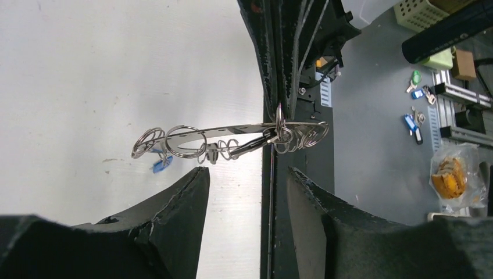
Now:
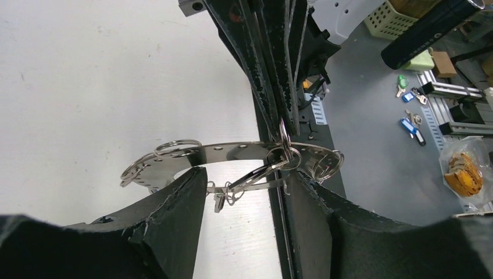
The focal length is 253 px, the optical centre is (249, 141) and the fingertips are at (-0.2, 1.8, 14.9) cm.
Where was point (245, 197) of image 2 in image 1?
[240, 161]
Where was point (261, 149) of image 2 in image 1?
[259, 128]
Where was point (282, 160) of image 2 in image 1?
[277, 134]
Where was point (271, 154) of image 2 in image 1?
[267, 131]
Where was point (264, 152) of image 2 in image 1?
[261, 129]
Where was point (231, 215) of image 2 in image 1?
[223, 177]
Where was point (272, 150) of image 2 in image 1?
[269, 128]
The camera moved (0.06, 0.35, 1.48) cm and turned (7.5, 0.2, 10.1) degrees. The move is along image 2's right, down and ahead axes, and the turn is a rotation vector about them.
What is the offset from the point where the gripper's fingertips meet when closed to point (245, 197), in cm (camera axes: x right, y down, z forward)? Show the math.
Match in image 1: (240, 161)
Lens distortion: small
Corrected for the turn = (240, 161) rotated by (-7.5, -0.2, -10.1) degrees = (246, 196)
Shift in x = 246 - 245 = 1 px, too small to triangulate
Depth by eye ~ 39.4 cm
Right of the camera = (x - centre x) * depth / focal length = (245 - 249) * 39.4 / 253 = -0.6 cm
Down from the camera = (y - centre y) * depth / focal length = (197 - 141) * 39.4 / 253 = 8.7 cm
From the fingertips = (right, down, depth) - fingertips = (-0.6, 8.7, 39.4) - (-0.2, 1.8, 14.9) = (-0.4, 6.9, 24.5) cm
Would closing now pinch that exact spot? no
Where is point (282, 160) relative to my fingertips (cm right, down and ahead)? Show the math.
Match in image 1: (277, 134)
Lens distortion: small
Corrected for the turn = (277, 134) rotated by (-7.5, -0.2, -10.1) degrees = (277, 162)
Shift in x = 277 - 282 = -5 px, too small to triangulate
Depth by eye ~ 13.5 cm
Right of the camera = (x - centre x) * depth / focal length = (282 - 249) * 13.5 / 253 = 1.8 cm
Down from the camera = (y - centre y) * depth / focal length = (160 - 141) * 13.5 / 253 = 1.0 cm
From the fingertips = (right, down, depth) - fingertips = (1.8, 1.0, 13.5) - (-0.2, 1.8, 14.9) = (2.0, -0.8, -1.4) cm
Would closing now pinch that exact spot? maybe
